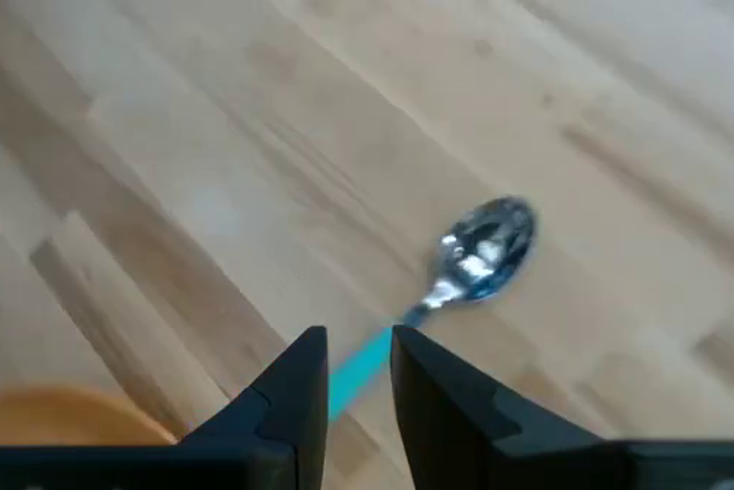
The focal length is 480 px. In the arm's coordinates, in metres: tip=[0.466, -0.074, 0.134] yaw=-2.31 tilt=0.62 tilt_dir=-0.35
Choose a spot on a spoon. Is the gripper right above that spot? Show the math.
Spoon: at (487, 242)
Going straight down, the gripper lands at: (411, 357)
Gap right in the image ≈ 0.041 m
Gap up in the image ≈ 0.056 m
Image right, in the arm's axes = (cos(yaw), sin(yaw)) = (cos(-2.31), sin(-2.31)) = (-0.674, -0.739)
Image up, in the arm's axes = (-sin(yaw), cos(yaw)) = (0.739, -0.674)
Move = gap right × image right + gap up × image up = 0.041 × (-0.674, -0.739) + 0.056 × (0.739, -0.674) = (0.014, -0.068) m
Target = tip + move = (0.466, -0.074) + (0.014, -0.068) = (0.480, -0.142) m
Distance to move = √(0.014² + (-0.068)²) = 0.069 m
Lined up (within 0.02 m)? 0.069 ≥ 0.02, so no
